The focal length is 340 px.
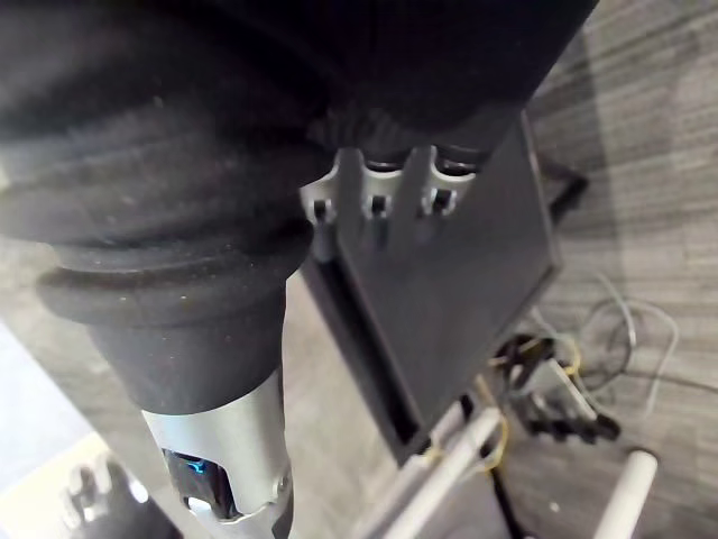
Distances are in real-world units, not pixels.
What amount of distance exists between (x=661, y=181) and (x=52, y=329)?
2.475ft

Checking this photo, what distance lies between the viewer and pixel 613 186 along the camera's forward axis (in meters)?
0.581

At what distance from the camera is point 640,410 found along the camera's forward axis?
75.3cm

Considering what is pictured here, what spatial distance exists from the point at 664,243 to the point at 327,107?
2.421ft

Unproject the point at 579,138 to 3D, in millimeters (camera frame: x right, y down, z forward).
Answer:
(390, -247, 578)

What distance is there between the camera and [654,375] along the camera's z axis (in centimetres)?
69.6

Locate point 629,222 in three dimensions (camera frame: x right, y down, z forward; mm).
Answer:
(487, -107, 591)

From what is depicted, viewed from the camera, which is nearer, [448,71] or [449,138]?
[448,71]

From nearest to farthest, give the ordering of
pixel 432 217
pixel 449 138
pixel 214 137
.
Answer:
pixel 214 137, pixel 449 138, pixel 432 217

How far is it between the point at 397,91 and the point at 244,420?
0.070 m

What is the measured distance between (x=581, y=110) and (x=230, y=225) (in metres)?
0.700

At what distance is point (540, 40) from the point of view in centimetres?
5.9

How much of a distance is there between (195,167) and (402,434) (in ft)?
1.033

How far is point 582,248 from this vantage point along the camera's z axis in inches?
26.34

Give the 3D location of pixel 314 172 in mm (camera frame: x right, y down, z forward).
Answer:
(-6, -20, 62)

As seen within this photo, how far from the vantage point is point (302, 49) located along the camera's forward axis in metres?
0.050

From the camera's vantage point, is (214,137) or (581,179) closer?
(214,137)

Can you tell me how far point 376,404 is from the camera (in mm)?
291

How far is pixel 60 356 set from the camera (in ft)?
0.551

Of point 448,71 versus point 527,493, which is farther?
point 527,493

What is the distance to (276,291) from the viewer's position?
6.3 cm

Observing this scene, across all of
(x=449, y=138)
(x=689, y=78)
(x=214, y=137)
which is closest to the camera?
(x=214, y=137)
